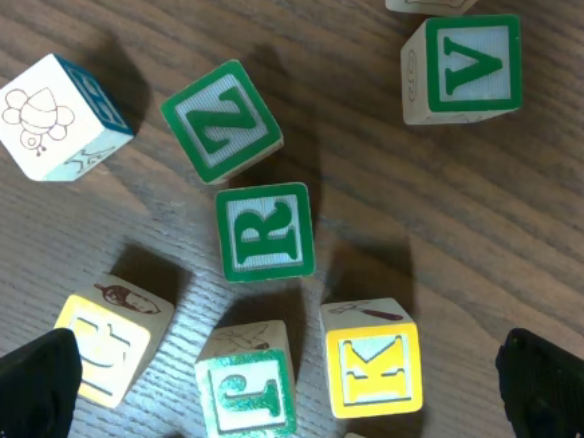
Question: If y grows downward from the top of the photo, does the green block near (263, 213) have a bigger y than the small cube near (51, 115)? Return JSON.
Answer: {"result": "yes"}

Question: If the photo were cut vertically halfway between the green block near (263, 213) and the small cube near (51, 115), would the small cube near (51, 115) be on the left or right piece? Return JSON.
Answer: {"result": "left"}

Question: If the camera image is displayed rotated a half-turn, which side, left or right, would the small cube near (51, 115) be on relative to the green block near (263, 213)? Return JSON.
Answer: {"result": "right"}

